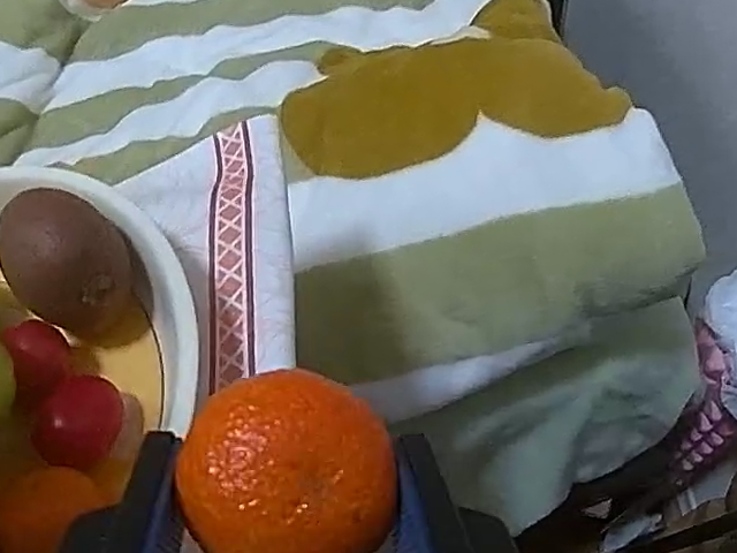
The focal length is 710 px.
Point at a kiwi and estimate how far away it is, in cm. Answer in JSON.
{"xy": [63, 259], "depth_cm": 22.5}
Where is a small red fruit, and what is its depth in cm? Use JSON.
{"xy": [83, 416], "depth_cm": 21.6}
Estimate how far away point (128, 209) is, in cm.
25.4
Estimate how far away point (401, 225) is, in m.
0.40
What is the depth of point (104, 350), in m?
0.25
